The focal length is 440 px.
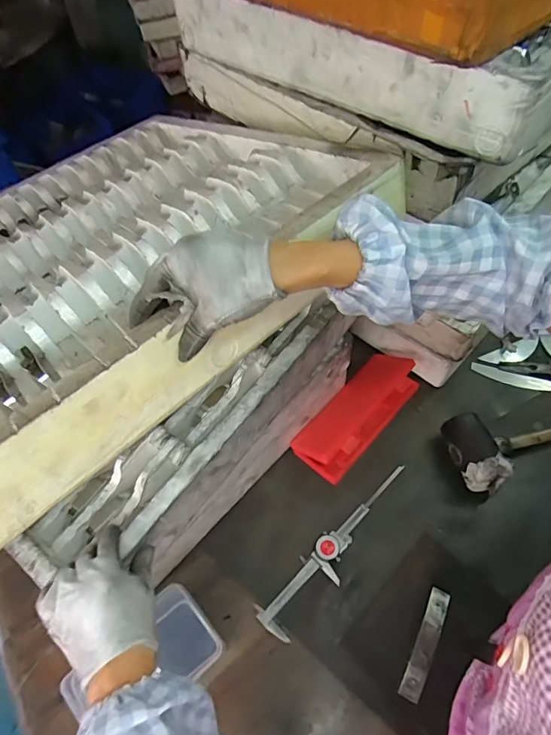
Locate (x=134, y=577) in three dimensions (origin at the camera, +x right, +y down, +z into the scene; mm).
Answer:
(-134, 200, 418)

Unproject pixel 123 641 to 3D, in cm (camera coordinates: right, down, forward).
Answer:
(-12.7, 22.9, 36.5)

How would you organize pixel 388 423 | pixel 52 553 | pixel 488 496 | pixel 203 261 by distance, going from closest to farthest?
pixel 203 261 → pixel 52 553 → pixel 488 496 → pixel 388 423

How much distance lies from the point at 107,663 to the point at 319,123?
643 millimetres

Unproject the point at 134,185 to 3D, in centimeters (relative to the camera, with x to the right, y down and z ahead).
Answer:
(-19.9, -25.5, 62.4)

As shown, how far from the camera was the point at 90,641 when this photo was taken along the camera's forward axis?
0.37m

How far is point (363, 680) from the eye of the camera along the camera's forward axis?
0.59 metres

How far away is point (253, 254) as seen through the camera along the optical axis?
1.054ft

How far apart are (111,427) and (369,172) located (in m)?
0.35

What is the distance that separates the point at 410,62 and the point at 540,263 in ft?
0.89

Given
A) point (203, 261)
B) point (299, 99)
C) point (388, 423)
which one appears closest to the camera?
point (203, 261)

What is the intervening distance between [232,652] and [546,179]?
800 millimetres

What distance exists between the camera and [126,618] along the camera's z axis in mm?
379

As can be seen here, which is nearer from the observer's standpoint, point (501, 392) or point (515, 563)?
point (515, 563)

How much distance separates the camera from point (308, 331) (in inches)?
23.60

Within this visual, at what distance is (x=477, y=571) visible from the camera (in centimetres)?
65.3

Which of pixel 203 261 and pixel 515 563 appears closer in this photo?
pixel 203 261

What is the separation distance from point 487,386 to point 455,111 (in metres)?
0.55

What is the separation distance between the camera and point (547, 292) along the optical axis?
1.161 feet

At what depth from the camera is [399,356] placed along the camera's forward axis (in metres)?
0.82

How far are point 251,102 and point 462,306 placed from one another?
1.571 ft

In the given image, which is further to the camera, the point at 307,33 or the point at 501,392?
the point at 501,392

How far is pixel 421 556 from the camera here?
2.183ft
